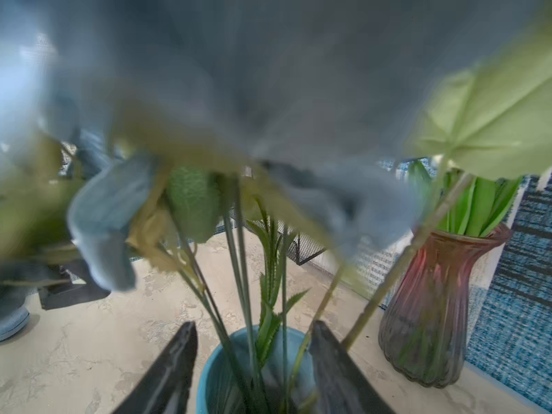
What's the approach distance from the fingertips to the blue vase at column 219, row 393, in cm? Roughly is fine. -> 1
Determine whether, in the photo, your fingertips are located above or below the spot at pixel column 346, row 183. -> below
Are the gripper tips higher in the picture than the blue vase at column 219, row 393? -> yes
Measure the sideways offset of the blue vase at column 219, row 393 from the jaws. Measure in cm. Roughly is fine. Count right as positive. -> -2
